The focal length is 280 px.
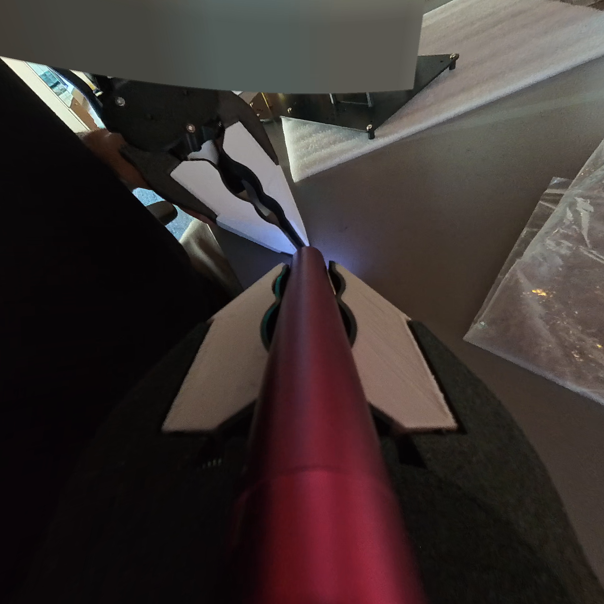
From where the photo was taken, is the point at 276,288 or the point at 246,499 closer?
the point at 246,499

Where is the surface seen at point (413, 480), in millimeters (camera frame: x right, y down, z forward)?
(20, 32, 51)

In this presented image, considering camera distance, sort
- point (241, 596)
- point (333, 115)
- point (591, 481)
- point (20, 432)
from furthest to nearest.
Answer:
point (333, 115), point (20, 432), point (591, 481), point (241, 596)

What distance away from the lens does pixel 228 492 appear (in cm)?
5.0

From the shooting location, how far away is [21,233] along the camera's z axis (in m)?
0.152

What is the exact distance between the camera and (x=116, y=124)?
17.7 centimetres

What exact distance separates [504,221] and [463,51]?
0.256m

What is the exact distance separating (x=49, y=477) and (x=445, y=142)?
0.328 m

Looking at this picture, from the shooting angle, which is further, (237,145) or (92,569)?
(237,145)

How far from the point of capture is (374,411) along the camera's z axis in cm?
6.6

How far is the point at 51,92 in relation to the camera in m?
3.498

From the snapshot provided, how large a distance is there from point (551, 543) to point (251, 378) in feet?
0.212

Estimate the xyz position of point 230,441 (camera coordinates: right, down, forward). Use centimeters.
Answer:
(-1.5, 3.0, 6.2)

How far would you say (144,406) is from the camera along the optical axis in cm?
7.0

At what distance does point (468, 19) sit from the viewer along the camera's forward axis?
32.2cm

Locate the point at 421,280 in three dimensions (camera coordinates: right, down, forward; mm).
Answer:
(72, -13, 165)

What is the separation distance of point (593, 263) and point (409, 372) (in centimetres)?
13.3

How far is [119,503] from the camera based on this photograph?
5.3 cm

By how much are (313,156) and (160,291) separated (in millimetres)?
195

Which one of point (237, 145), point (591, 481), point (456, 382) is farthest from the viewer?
point (237, 145)

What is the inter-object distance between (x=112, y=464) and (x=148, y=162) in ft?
0.607

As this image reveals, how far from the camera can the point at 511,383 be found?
0.398ft

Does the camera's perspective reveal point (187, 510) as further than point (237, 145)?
No
